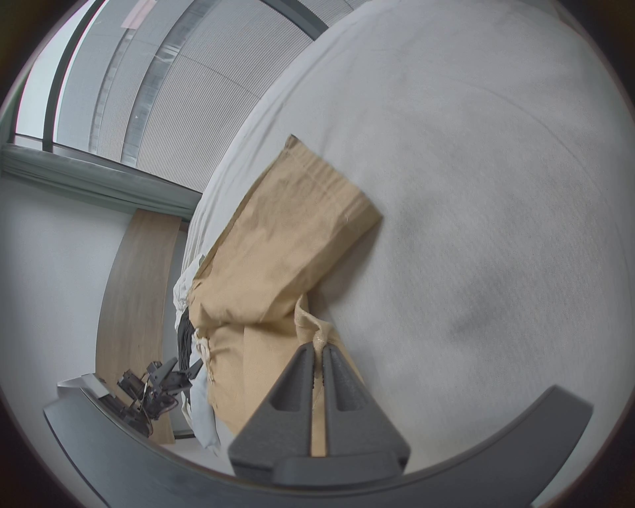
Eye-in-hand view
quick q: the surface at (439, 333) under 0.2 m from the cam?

yes

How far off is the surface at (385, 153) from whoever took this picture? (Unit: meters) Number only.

0.125

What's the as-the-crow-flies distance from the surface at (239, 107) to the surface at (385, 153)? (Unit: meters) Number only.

1.206

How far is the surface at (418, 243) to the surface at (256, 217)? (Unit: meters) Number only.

0.232

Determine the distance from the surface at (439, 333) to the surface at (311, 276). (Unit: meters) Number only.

0.094

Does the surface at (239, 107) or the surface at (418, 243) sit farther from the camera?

surface at (239, 107)

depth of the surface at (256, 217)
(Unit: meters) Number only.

0.258

